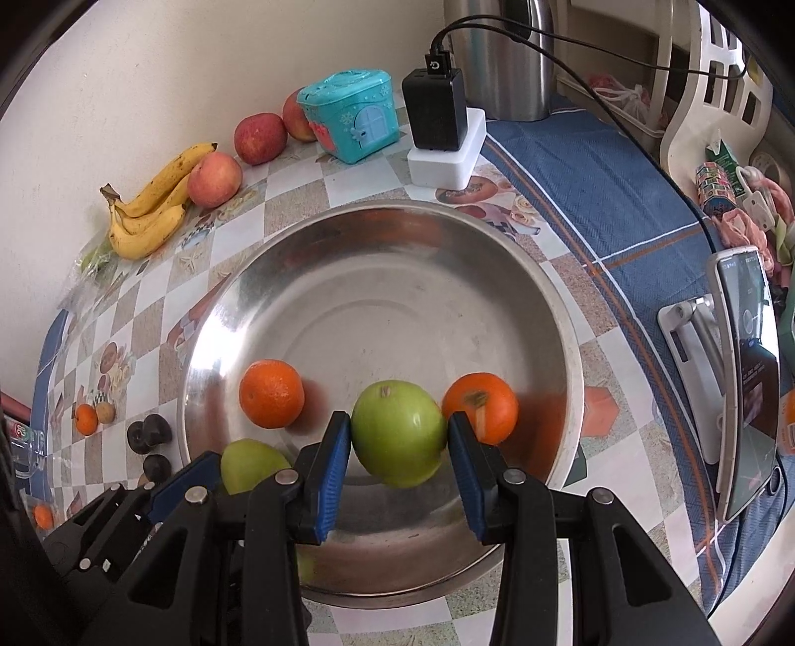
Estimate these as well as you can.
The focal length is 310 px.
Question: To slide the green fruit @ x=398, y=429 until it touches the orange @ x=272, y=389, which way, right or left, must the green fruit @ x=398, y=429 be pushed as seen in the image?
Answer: left

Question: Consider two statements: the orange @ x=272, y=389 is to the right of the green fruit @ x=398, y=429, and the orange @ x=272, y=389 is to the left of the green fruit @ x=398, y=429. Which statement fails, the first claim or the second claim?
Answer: the first claim

